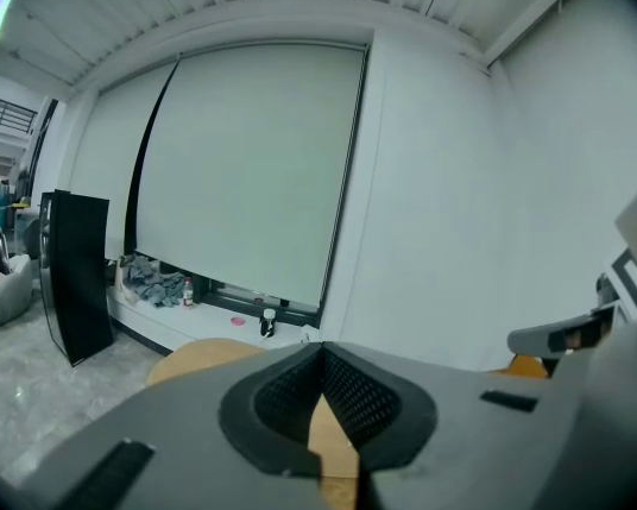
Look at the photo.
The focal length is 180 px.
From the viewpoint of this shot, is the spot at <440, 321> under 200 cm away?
Yep

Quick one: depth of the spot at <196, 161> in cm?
104.7

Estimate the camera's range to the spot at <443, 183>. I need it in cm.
79.7

